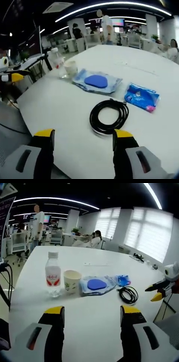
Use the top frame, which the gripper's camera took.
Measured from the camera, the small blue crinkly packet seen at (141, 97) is 24.6 cm away.
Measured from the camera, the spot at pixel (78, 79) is 37.4 cm away.
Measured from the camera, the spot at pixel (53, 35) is 381.6 cm away.
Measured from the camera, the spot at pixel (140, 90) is 25.3 cm away.
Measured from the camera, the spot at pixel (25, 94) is 38.4 cm away.
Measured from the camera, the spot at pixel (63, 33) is 386.8 cm away.
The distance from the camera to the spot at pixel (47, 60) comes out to 65.5 cm.
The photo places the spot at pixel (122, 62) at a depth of 49.1 cm.
